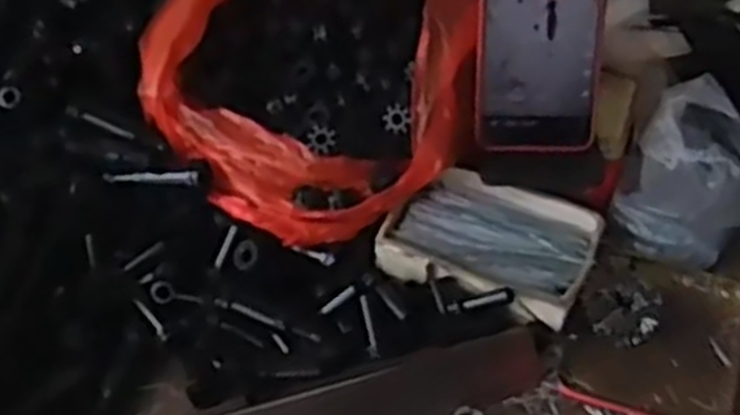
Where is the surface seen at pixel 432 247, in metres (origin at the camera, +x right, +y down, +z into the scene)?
(0.040, 0.025, 0.615)

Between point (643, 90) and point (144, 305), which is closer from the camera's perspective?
point (144, 305)

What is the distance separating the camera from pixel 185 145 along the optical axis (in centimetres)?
62.2

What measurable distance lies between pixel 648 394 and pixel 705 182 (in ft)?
0.477

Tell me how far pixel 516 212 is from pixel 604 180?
6.1 cm

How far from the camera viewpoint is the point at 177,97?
2.034 feet

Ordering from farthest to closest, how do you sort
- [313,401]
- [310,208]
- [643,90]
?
1. [643,90]
2. [310,208]
3. [313,401]

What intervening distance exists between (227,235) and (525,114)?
0.202 metres

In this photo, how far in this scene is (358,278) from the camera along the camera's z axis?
1.952ft

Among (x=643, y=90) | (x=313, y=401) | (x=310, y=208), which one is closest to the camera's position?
(x=313, y=401)

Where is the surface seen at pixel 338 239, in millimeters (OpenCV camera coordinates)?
(-20, 20, 605)

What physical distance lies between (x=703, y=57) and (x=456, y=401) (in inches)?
15.11

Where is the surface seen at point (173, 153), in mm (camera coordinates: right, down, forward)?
(-126, -35, 632)

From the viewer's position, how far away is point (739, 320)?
603 mm

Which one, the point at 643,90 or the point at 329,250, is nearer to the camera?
the point at 329,250

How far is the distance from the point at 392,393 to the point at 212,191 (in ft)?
0.577

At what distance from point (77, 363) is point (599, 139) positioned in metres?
0.356

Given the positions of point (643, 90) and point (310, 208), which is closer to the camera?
point (310, 208)

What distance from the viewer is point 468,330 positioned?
22.62 inches

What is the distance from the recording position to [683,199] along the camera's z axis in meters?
0.600

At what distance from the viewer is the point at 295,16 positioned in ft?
2.145

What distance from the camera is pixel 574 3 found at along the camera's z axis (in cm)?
60.0

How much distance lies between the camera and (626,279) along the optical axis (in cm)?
61.3
